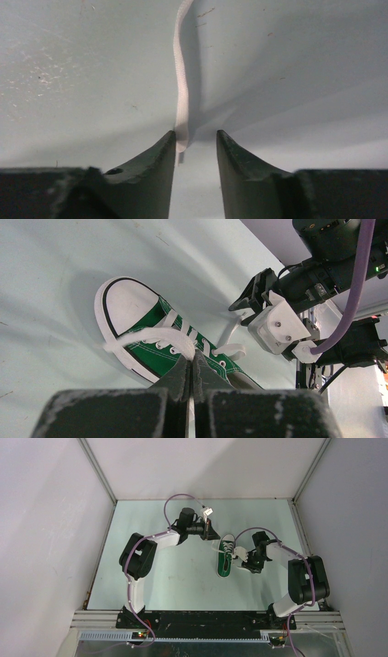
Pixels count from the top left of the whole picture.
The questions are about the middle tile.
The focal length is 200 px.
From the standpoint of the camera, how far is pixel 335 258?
7.95 inches

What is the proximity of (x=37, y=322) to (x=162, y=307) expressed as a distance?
0.13m

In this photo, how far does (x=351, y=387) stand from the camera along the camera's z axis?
0.58 metres

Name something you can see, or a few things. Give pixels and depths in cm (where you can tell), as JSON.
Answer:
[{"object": "shoe", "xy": [158, 356], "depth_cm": 22.3}, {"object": "white lace", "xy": [151, 335]}]

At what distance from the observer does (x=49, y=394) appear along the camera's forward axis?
7.36 inches

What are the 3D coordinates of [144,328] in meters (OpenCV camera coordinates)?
(-0.055, 0.000, 0.214)

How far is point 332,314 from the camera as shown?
2.215ft

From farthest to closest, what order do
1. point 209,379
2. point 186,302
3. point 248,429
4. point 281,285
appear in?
point 186,302 > point 281,285 > point 209,379 > point 248,429

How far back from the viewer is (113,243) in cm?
27.4

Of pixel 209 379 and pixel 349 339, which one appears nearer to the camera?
pixel 209 379

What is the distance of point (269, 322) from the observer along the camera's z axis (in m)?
0.20

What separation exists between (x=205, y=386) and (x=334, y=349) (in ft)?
1.49

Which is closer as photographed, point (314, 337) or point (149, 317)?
point (149, 317)

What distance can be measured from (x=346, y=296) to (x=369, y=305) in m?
0.09

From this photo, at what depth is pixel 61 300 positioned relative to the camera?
0.22m

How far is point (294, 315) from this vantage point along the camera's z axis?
202mm

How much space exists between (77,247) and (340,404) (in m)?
0.66

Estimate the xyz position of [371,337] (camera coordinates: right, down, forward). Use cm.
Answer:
(33.2, 1.7, 36.8)
